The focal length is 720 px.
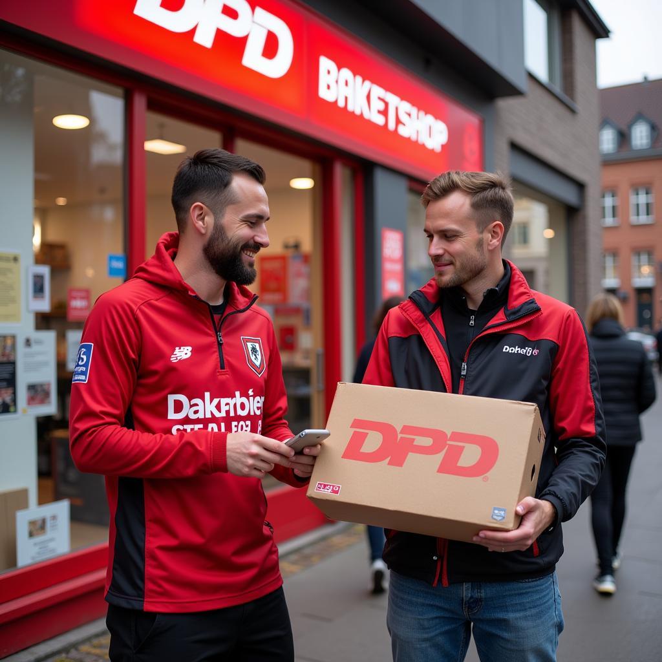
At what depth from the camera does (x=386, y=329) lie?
2297mm

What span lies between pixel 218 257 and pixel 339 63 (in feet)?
15.0

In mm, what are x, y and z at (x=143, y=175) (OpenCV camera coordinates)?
(-1201, -994, 4594)

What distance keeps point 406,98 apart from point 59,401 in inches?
187

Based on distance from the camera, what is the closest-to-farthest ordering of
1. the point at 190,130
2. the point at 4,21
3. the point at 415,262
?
the point at 4,21, the point at 190,130, the point at 415,262

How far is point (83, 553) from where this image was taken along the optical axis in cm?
420

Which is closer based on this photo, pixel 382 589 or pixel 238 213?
pixel 238 213

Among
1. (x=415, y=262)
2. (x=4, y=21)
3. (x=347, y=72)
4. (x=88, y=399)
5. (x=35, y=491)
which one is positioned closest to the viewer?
(x=88, y=399)

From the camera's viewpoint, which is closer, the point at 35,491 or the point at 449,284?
the point at 449,284

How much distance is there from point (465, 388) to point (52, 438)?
3.10 meters

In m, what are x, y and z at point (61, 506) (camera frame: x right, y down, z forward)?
(-1.62, 1.05, 4.30)

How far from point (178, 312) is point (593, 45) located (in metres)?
13.7

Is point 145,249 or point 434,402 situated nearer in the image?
point 434,402

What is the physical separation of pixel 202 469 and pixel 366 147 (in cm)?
525

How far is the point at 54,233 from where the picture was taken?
4344 millimetres

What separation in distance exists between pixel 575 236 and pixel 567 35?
3.56 m

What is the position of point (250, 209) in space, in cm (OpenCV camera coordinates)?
(-25, -37, 221)

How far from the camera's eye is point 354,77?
6441 mm

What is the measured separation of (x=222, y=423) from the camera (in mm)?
2109

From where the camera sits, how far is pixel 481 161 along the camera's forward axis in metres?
8.93

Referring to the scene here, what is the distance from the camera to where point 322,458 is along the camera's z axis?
1.99 metres

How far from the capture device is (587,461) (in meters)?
2.02

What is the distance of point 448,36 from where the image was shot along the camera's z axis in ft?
24.2
